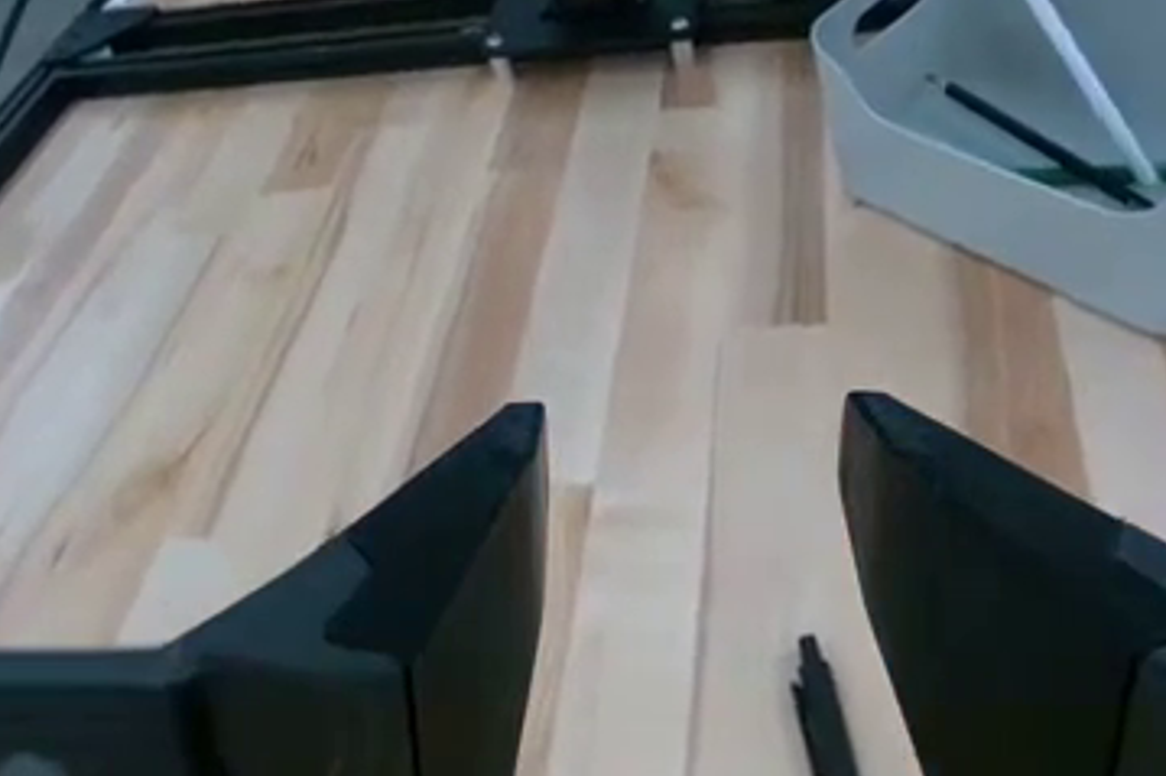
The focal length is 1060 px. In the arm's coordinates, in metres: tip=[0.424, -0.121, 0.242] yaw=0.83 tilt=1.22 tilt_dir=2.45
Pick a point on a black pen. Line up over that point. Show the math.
Black pen: pixel (816, 699)
Going straight down, the gripper lands: below the picture
Gap right in the picture ≈ 0.025 m
Gap up in the picture ≈ 0.090 m
Picture right, in the arm's axes = (cos(yaw), sin(yaw)) = (cos(0.83), sin(0.83)) = (0.675, 0.738)
Picture up, in the arm's axes = (-sin(yaw), cos(yaw)) = (-0.738, 0.675)
Move = gap right × picture right + gap up × picture up = 0.025 × (0.675, 0.738) + 0.090 × (-0.738, 0.675) = (-0.050, 0.079) m
Goal = tip + move = (0.424, -0.121) + (-0.050, 0.079) = (0.374, -0.042) m
Length of the move = √((-0.050)² + 0.079²) = 0.093 m
Lined up to begin with (within 0.02 m)? 0.093 ≥ 0.02, so no
